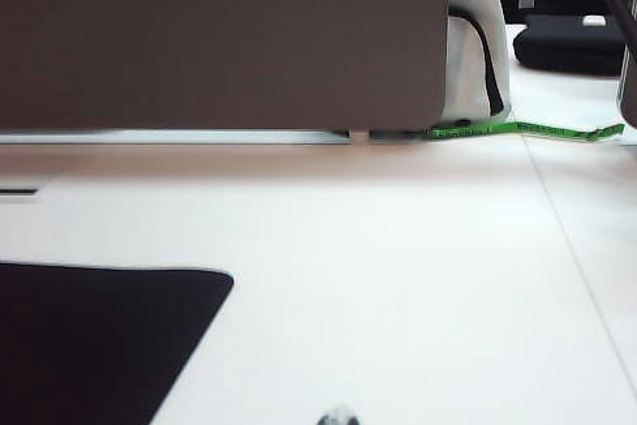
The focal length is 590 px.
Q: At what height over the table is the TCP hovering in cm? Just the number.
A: 20
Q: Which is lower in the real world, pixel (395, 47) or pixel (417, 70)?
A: pixel (417, 70)
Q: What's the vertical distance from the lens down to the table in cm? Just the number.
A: 27
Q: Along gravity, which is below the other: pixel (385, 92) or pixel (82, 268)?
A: pixel (82, 268)
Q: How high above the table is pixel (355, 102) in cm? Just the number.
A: 5
